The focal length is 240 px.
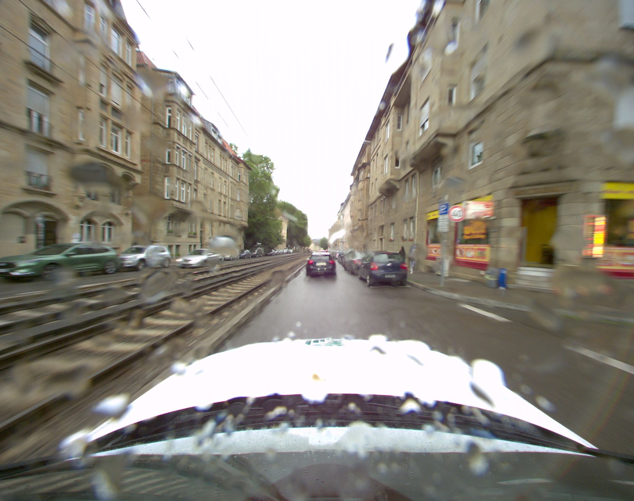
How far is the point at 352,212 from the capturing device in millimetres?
51805

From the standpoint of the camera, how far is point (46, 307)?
19.3 feet

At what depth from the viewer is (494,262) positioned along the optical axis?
29.9ft

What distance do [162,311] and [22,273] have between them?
912 centimetres

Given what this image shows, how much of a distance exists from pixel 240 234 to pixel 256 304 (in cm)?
4383

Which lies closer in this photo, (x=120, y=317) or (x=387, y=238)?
(x=120, y=317)

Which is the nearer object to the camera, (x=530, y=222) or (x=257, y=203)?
(x=530, y=222)

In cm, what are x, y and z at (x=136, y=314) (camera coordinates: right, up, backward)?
(-408, -142, -524)

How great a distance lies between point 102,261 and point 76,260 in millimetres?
1433

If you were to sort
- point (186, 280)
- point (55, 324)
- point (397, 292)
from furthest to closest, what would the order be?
1. point (186, 280)
2. point (397, 292)
3. point (55, 324)

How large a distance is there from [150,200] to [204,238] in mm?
10385

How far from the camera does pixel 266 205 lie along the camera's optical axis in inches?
2216

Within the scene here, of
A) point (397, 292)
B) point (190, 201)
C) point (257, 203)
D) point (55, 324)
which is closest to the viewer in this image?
point (55, 324)

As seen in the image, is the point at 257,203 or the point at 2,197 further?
the point at 257,203

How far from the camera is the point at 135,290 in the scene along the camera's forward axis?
332 inches

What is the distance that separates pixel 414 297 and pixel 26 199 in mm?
20311

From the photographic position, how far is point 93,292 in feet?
23.9

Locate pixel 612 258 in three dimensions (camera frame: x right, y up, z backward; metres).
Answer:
(9.46, -0.30, -7.70)

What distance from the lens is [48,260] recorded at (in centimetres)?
1008

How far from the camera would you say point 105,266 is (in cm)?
1269

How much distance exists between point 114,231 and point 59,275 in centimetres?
999

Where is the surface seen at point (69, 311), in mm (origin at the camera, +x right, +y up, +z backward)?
(-5565, -1354, -5249)

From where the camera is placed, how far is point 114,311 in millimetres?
5297
